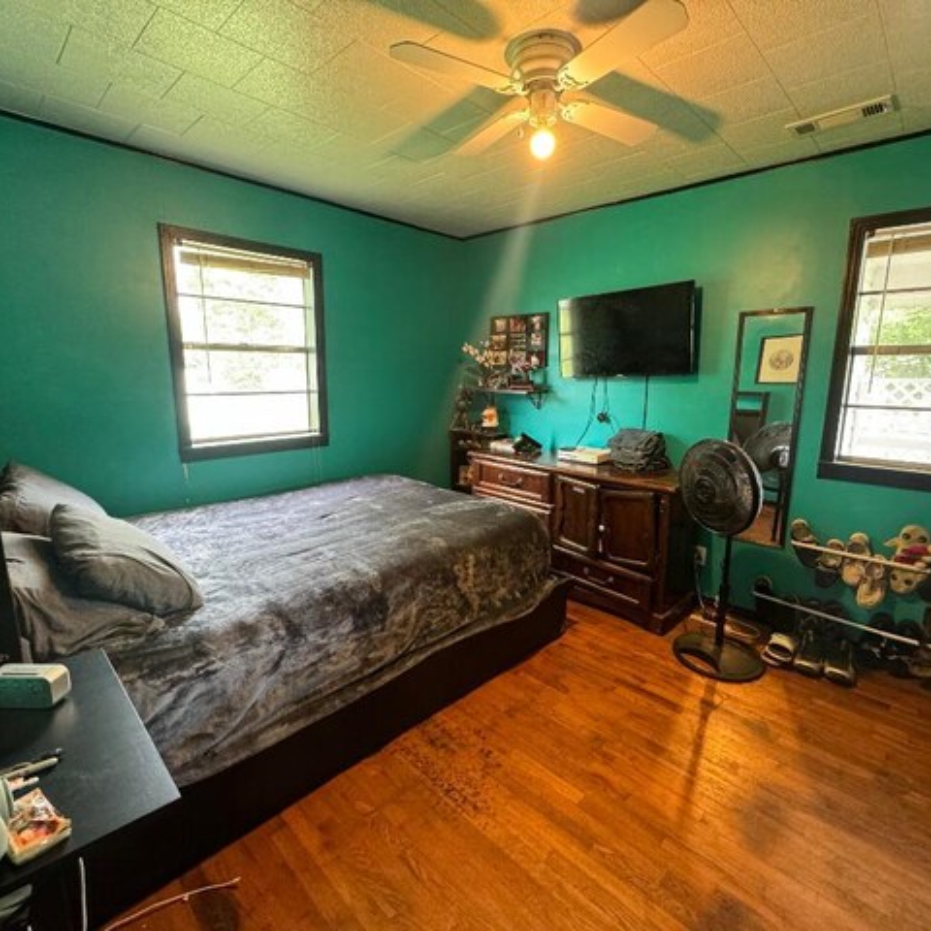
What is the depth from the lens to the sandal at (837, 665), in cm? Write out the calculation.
Opposite edges: (840, 638), (840, 685)
Actual span across the view ~ 23.3 cm
Span in pixels = 685 - 638 = 47 px
Focal length ~ 490 px
Depth = focal length * actual span / span in pixels = 490 * 23.3 / 47 = 242.9 cm
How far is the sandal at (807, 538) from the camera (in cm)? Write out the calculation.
Opposite edges: (794, 519), (815, 566)
Actual span across the view ~ 28.5 cm
Span in pixels = sqrt((815 - 794)**2 + (566 - 519)**2) = 51 px
Depth = focal length * actual span / span in pixels = 490 * 28.5 / 51 = 273.8 cm
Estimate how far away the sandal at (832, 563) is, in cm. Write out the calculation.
Opposite edges: (834, 538), (826, 587)
Actual span across the view ~ 26.5 cm
Span in pixels = sqrt((834 - 826)**2 + (587 - 538)**2) = 50 px
Depth = focal length * actual span / span in pixels = 490 * 26.5 / 50 = 259.7 cm
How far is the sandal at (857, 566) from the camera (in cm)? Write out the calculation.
Opposite edges: (860, 532), (851, 587)
Actual span across the view ~ 29.3 cm
Span in pixels = sqrt((860 - 851)**2 + (587 - 532)**2) = 56 px
Depth = focal length * actual span / span in pixels = 490 * 29.3 / 56 = 256.4 cm
